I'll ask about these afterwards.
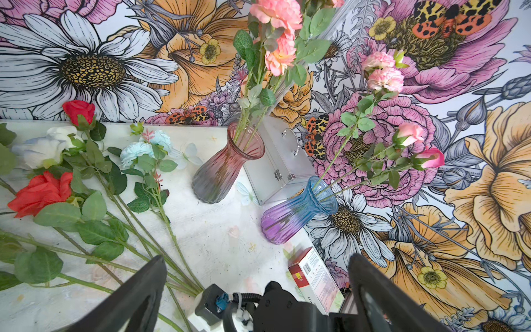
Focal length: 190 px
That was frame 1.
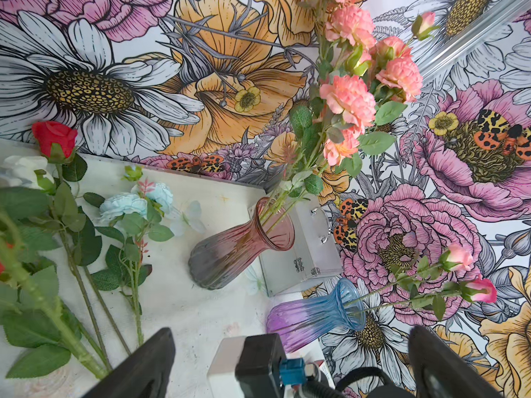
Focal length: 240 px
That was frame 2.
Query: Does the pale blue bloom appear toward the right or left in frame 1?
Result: left
